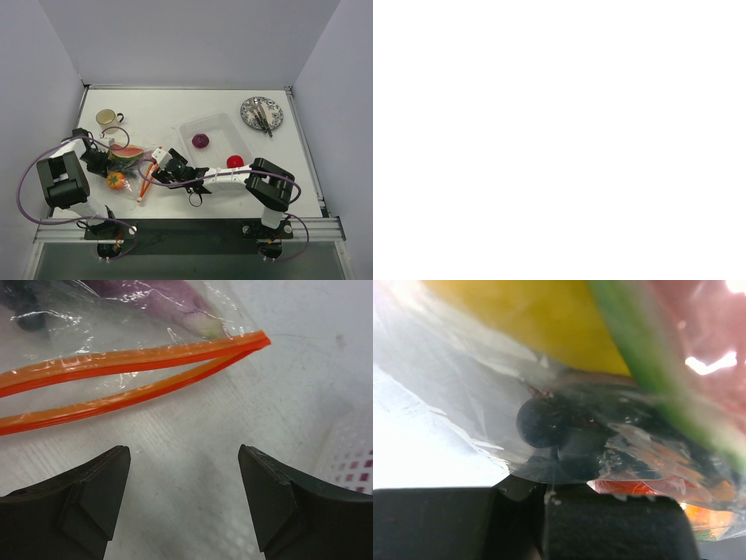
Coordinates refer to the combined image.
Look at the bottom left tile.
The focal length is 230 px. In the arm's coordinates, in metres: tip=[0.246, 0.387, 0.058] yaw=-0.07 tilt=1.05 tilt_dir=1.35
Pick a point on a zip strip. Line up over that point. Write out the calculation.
Zip strip: pixel (116, 361)
Going straight down, the gripper lands at: (166, 449)
Error right in the picture ≈ -0.044 m
Error up in the picture ≈ 0.049 m
Picture right, in the arm's axes = (cos(yaw), sin(yaw)) = (cos(-0.07), sin(-0.07)) = (0.998, -0.070)
Picture up, in the arm's axes = (-sin(yaw), cos(yaw)) = (0.070, 0.998)
Move = error right · picture right + error up · picture up = -0.044 · (0.998, -0.070) + 0.049 · (0.070, 0.998) = (-0.040, 0.052) m
New position = tip + move = (0.246, 0.387) + (-0.040, 0.052) = (0.206, 0.439) m
Length of the move = √((-0.040)² + 0.052²) = 0.066 m
Lined up already (within 0.02 m)? 0.066 ≥ 0.02, so no
